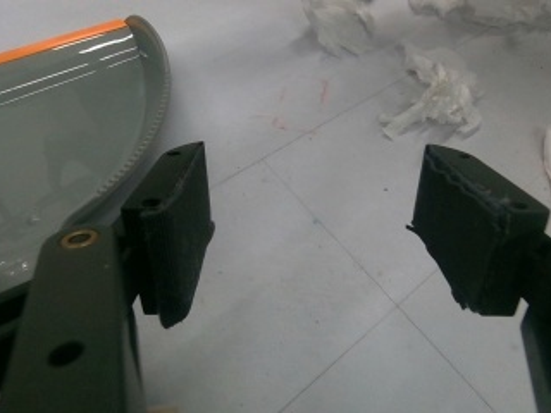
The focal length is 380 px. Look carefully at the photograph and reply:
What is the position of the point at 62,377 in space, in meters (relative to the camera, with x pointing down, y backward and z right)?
(0.023, -0.050, -0.028)

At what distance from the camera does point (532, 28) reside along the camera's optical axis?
0.251m

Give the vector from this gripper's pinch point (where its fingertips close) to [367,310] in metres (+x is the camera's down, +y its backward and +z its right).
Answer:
(0.047, -0.043, 0.028)

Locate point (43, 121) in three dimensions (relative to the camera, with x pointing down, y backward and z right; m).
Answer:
(-0.044, -0.195, -0.118)

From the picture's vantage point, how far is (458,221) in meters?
0.088

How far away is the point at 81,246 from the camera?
75 millimetres

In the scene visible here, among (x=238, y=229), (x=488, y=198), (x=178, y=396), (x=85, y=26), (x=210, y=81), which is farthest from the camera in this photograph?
(x=85, y=26)

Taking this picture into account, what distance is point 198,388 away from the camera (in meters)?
0.135

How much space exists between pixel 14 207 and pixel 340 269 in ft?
0.480

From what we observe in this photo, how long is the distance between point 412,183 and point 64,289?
0.524 ft

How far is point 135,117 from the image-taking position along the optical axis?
0.199 metres

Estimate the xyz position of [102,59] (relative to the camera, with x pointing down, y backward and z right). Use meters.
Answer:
(-0.084, -0.217, -0.099)

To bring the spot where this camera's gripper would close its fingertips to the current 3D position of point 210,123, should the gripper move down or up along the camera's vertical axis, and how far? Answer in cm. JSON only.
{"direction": "up", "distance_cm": 4.0}

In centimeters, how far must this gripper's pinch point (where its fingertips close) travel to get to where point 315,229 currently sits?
6.4

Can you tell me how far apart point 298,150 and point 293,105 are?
0.032 m

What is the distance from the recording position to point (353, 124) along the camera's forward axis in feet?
0.662

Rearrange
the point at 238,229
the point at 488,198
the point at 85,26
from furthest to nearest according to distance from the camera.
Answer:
1. the point at 85,26
2. the point at 238,229
3. the point at 488,198

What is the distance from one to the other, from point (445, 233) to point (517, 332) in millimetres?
87

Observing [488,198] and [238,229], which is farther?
[238,229]

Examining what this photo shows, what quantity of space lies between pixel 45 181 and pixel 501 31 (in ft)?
0.957

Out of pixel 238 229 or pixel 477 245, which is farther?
pixel 238 229

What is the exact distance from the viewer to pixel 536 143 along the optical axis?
0.198 m

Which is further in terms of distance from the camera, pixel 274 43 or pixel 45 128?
pixel 274 43

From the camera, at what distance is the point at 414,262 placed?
0.161 meters

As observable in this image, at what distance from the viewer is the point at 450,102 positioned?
191 mm

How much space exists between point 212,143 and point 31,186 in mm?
85

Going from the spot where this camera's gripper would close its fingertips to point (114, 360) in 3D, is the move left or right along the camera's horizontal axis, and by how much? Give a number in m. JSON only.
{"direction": "left", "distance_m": 0.032}
